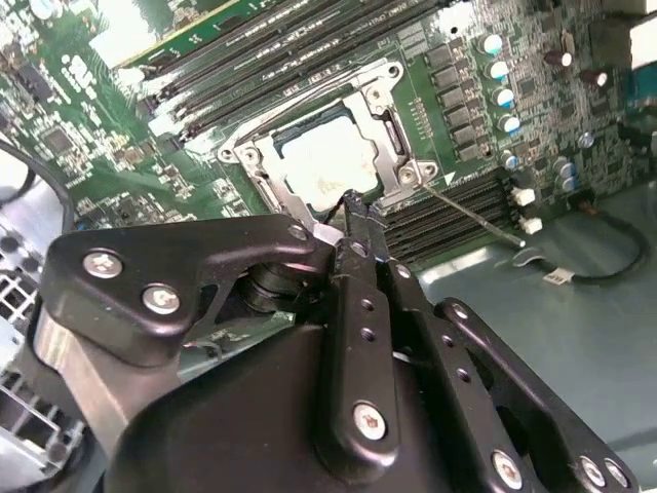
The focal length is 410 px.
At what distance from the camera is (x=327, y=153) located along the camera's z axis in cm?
20.8

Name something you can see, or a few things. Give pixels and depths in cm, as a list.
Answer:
- thin lever rod [499,231]: 24.2 cm

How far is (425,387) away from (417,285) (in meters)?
0.043

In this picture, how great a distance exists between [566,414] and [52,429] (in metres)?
0.265

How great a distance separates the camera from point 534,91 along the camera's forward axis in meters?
0.202

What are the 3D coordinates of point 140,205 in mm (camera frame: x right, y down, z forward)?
(-105, -22, 228)

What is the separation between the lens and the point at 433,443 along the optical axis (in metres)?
0.072

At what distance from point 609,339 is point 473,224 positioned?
9.1cm

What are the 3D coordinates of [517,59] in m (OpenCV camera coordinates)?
(0.092, -0.089, 0.194)

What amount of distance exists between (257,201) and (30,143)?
119 mm

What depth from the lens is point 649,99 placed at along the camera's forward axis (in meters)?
0.200

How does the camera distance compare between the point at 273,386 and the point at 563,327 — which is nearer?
the point at 273,386

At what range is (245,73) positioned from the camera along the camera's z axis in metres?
0.191

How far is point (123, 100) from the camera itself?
198mm

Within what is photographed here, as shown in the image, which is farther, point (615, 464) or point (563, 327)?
point (563, 327)

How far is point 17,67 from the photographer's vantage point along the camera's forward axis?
189 millimetres

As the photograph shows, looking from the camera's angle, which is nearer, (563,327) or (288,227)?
(288,227)

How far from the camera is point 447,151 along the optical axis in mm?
217
